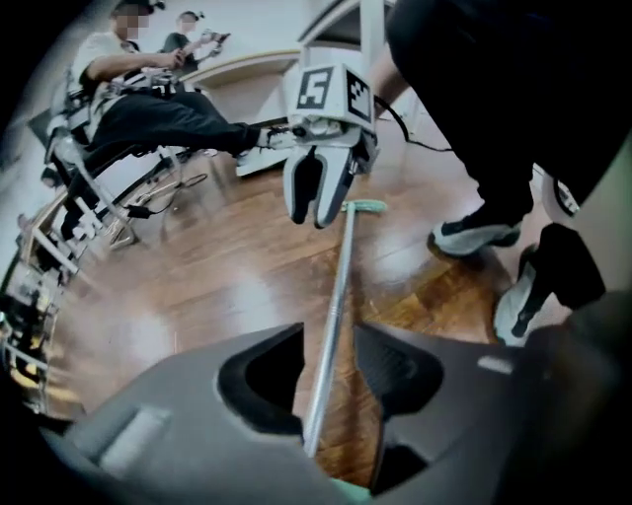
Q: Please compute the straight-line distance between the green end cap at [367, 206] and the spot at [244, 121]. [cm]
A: About 205.7 centimeters apart.
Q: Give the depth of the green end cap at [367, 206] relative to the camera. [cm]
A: About 41.3 centimeters from the camera.
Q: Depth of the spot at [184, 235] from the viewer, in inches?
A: Its depth is about 16.1 inches.
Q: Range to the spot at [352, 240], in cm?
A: It's about 35.1 centimeters away.
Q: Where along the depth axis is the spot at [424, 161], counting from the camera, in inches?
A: The spot at [424, 161] sits about 26.8 inches away.
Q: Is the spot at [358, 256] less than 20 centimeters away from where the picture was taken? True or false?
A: False
